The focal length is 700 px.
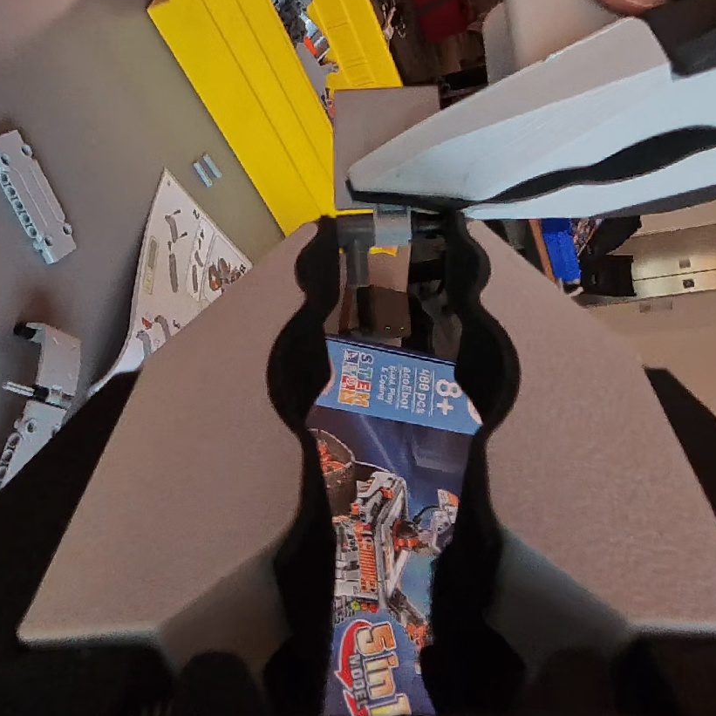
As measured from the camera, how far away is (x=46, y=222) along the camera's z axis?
40.2cm

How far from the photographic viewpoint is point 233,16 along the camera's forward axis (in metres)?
0.49

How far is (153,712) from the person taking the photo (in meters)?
0.07

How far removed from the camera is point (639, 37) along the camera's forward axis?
0.12 m

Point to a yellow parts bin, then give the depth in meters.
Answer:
(257,64), 0.518 meters

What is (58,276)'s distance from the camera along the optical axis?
0.42 m

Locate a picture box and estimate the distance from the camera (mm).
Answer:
(385, 490), 517 mm
